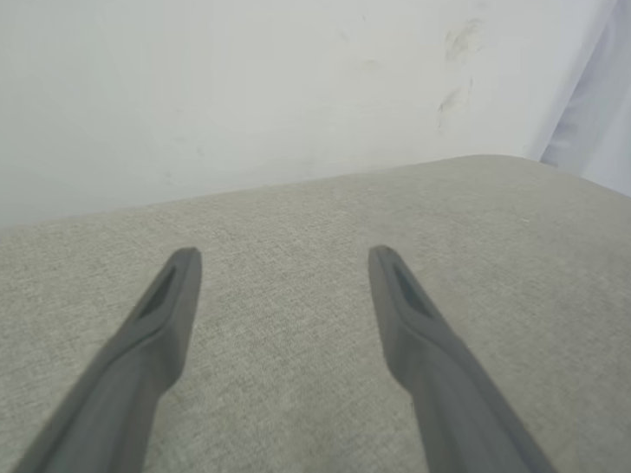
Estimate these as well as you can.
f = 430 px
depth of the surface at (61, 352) Estimated at 6.0 inches.
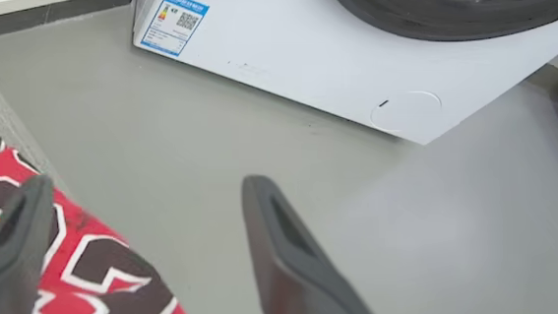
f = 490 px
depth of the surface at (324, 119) Estimated at 36.4 inches.
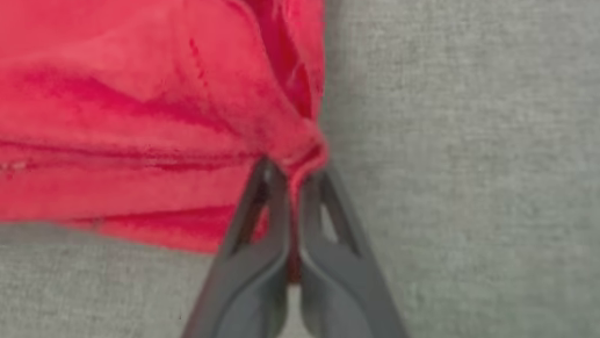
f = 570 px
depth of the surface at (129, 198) Estimated at 5.8 inches.
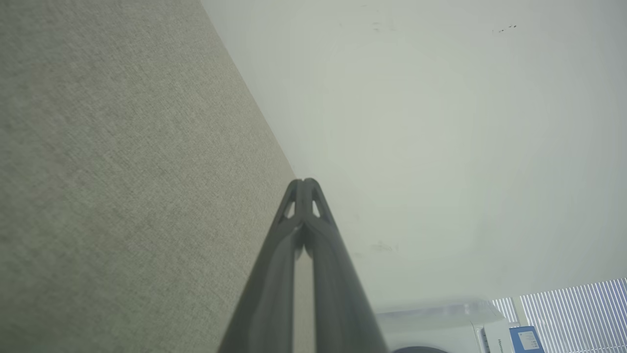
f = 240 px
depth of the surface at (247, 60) Estimated at 21.8 inches.
